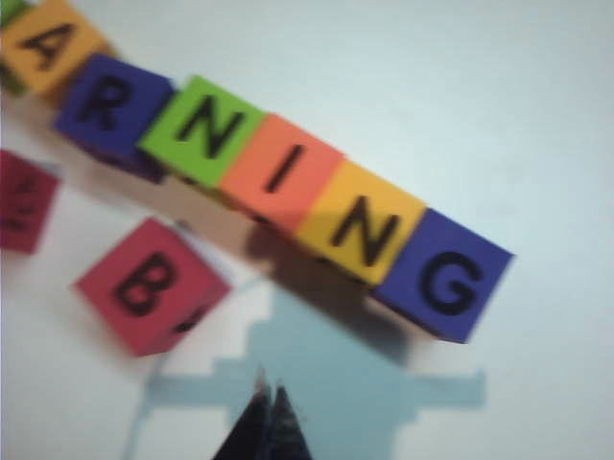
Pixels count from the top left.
Q: When handing tools across in bottom-to-top image order, which of the purple block at column 439, row 282 or the orange block at column 284, row 167 passes over first?
A: the orange block
B: the purple block
A: B
Q: Would it be wrong to deny that the orange block at column 284, row 167 is to the right of the purple block at column 439, row 282, from the camera's perspective?
A: yes
B: no
A: B
